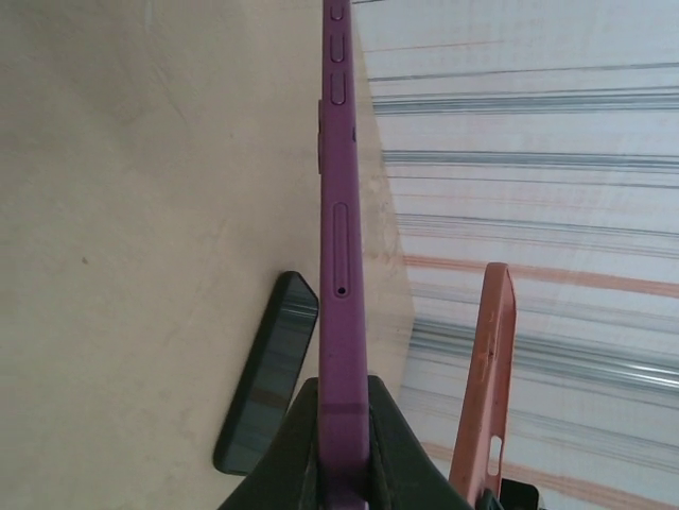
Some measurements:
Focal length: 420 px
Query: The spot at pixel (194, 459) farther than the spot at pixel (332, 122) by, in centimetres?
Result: 15.5 centimetres
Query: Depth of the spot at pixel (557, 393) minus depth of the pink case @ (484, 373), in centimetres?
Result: 67.9 centimetres
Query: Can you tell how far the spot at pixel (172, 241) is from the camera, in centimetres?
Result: 21.3 centimetres
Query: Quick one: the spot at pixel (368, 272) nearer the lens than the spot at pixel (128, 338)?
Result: no
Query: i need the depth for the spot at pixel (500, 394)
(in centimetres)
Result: 24.9 centimetres
